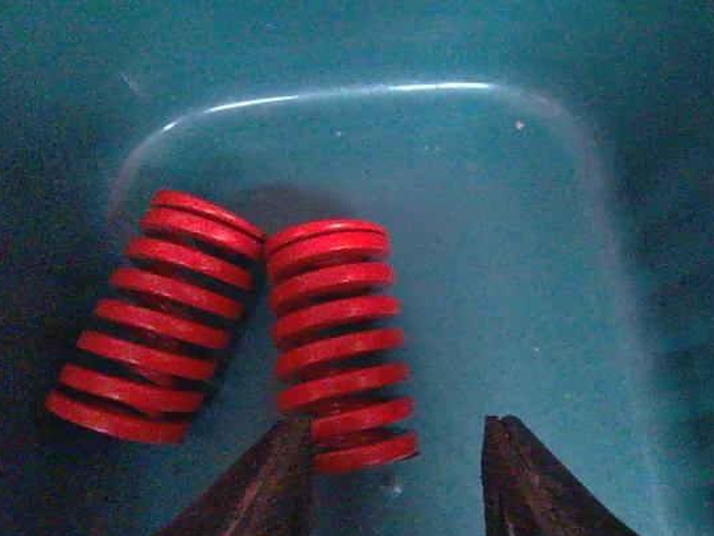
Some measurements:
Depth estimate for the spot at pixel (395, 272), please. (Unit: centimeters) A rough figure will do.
14
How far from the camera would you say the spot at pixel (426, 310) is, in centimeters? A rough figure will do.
13
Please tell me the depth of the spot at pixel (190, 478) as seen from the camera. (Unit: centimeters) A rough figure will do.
12
